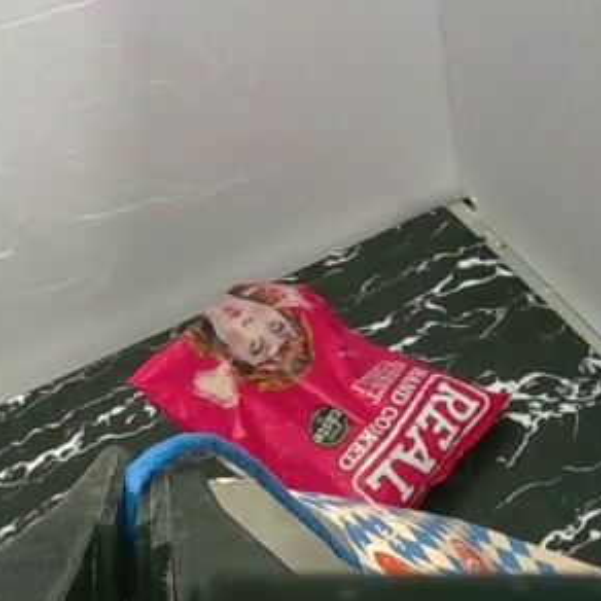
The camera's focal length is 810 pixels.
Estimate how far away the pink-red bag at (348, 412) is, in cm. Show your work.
Physical span ≈ 22.9 cm
Endpoints: (186, 326), (451, 468)
Span in the image = √((451 - 186)² + (468 - 326)²) = 301 px
Depth = focal length × physical span / span in the image = 810 × 22.9 / 301 = 61.6 cm
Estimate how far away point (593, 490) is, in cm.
58.1
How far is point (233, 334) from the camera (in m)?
0.638
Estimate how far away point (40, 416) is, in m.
0.805
